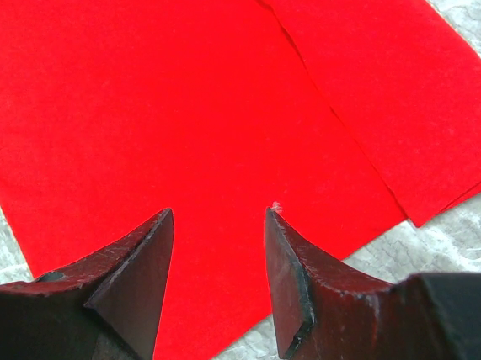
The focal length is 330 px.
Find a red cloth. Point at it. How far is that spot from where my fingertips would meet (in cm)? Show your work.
Where the fingertips would meet: pixel (216, 218), depth ~ 14.9 cm
Red cloth: pixel (118, 99), depth ~ 28.2 cm
Ahead = object depth - fingertip depth = 28.2 - 14.9 = 13.3 cm
Right of the fingertips ~ -8.9 cm
Down from the fingertips ~ -8.5 cm
Distance = sqrt(ahead**2 + right**2 + down**2) = sqrt(13.3**2 + (-8.9)**2 + (-8.5)**2) = 18.1 cm
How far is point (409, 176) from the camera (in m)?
0.23
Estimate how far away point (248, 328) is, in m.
0.24
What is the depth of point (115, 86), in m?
0.28
